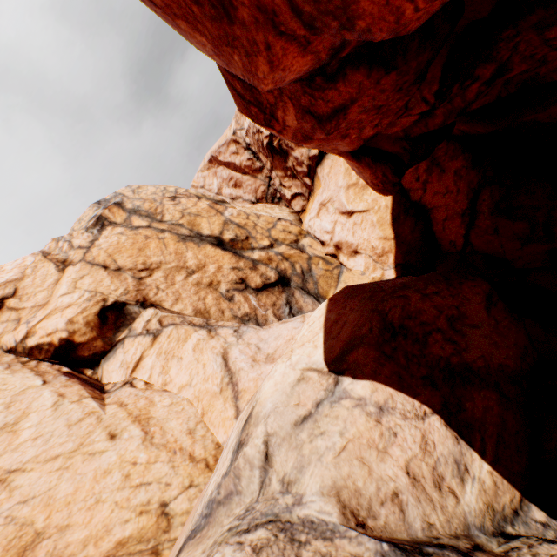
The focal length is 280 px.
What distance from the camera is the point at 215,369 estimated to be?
10.3 meters

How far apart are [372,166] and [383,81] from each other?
6.64m

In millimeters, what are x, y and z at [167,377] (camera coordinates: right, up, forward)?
(-4479, -3987, 11242)

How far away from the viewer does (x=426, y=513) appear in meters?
3.16

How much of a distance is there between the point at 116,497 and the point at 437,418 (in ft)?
25.9

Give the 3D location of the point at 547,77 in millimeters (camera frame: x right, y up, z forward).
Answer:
(5116, 3810, 5289)

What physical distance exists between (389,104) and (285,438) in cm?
566

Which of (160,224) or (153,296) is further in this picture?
(160,224)

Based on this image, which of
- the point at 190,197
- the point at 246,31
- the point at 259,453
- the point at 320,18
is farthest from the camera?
the point at 190,197

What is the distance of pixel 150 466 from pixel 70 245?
49.9ft

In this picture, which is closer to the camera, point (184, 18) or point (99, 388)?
point (184, 18)

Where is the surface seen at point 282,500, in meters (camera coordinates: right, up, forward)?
(0.04, -2.53, 3.17)

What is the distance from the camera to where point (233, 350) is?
10.8 m

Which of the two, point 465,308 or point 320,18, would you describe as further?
point 465,308

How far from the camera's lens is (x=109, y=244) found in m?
17.1

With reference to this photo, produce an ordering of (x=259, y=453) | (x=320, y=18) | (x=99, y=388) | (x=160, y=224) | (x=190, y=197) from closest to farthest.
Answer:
(x=320, y=18), (x=259, y=453), (x=99, y=388), (x=160, y=224), (x=190, y=197)

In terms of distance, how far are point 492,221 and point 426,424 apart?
15.1m

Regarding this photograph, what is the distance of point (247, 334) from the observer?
469 inches

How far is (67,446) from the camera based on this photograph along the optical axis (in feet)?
26.6

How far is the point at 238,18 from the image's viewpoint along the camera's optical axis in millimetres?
2217

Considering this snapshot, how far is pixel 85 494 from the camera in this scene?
7000 mm

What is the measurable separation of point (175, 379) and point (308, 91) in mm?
10741

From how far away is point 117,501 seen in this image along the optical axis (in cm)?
690
